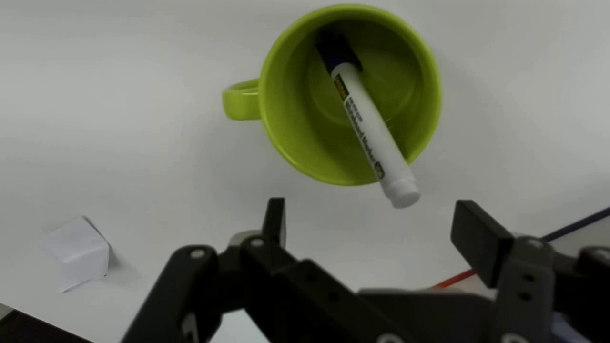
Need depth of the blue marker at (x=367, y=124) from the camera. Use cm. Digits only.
16.9
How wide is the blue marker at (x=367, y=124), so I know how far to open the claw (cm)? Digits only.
1.5
